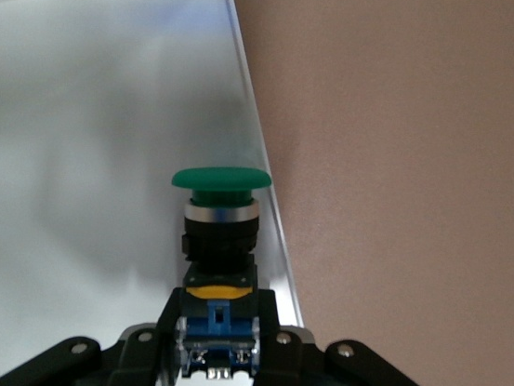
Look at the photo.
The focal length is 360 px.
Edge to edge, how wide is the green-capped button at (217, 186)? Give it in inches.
0.6 inches.
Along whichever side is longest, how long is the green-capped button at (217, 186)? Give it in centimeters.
3.2 centimeters.
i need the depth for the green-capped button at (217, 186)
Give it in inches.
5.3 inches.
